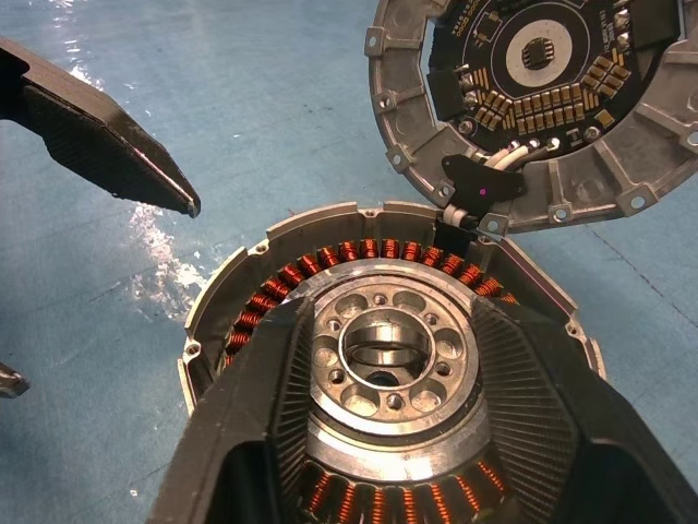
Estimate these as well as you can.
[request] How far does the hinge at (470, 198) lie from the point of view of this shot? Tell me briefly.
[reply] It's roughly 0.120m from the lens.
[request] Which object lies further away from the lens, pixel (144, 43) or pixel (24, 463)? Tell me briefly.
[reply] Pixel (144, 43) is further.
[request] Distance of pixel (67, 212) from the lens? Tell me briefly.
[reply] Its depth is about 0.187m.
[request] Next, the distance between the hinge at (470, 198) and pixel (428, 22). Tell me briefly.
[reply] Roughly 0.051m.
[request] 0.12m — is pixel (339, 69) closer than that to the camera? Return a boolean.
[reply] False
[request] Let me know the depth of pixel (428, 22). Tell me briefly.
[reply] Close to 0.119m.
